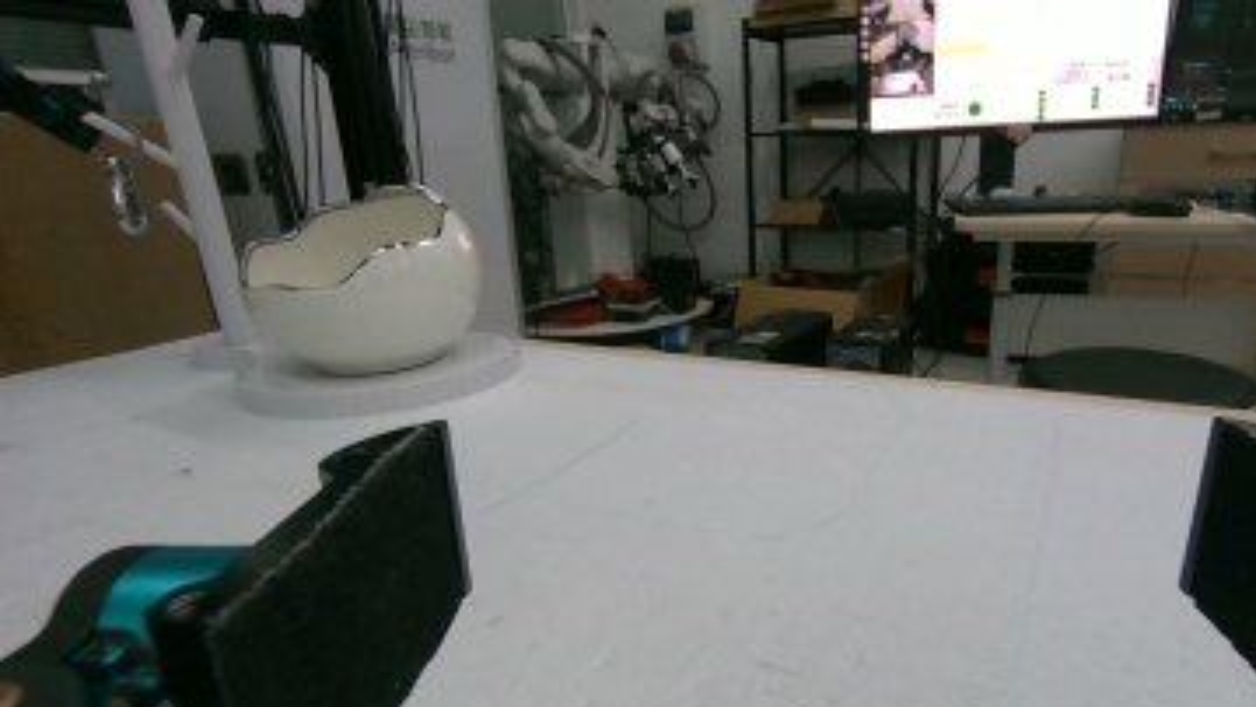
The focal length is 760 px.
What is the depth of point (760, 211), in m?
3.45
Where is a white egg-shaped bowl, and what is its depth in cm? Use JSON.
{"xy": [362, 285], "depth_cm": 40.9}
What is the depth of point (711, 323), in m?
3.37
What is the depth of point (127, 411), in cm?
44.2
